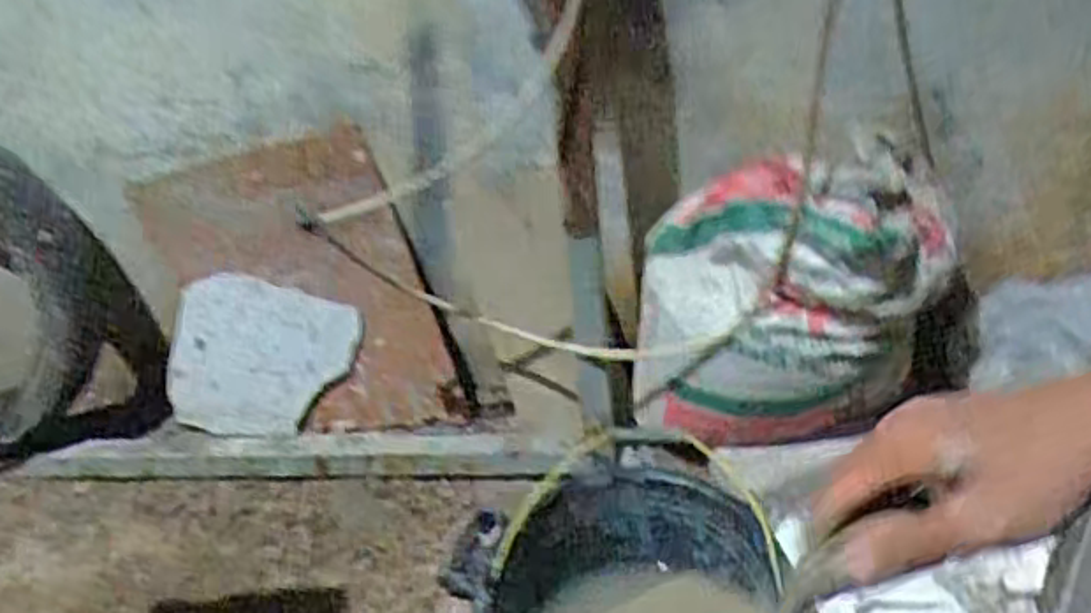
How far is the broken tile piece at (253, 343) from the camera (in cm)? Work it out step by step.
Endpoints: (170, 351), (358, 351)
True span: about 26.6 cm
Span in pixels = 358 - 170 = 188 px
Focal length: about 990 px
Distance = focal length * true span / span in pixels = 990 * 26.6 / 188 = 140.1 cm
